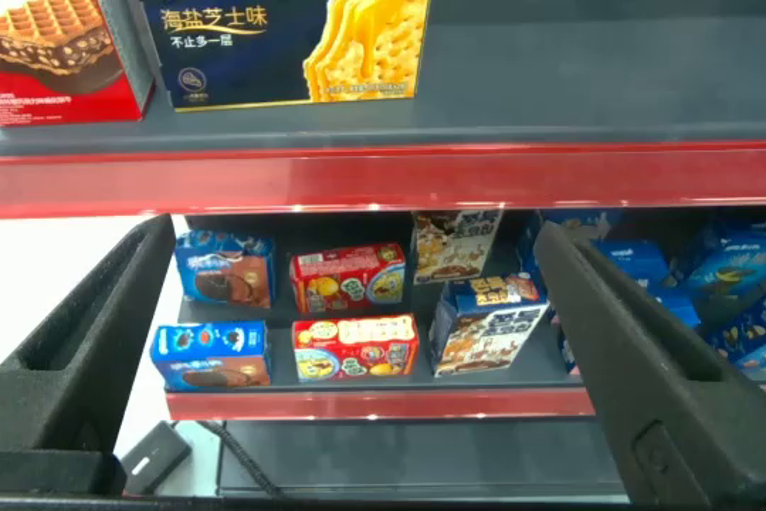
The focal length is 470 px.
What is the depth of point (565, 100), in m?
0.31
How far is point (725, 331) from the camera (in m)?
0.61
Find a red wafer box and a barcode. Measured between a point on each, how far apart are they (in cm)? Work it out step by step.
Red wafer box: pixel (361, 347), depth ~ 58.4 cm
Barcode: pixel (307, 260), depth ~ 60.9 cm
Difference across the image ~ 12.7 cm
Depth difference = 60.9 - 58.4 = 2.5 cm
Distance = sqrt(difference across the image**2 + depth difference**2) = sqrt(12.7**2 + 2.5**2) = 12.9 cm
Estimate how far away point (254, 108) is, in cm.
30.0
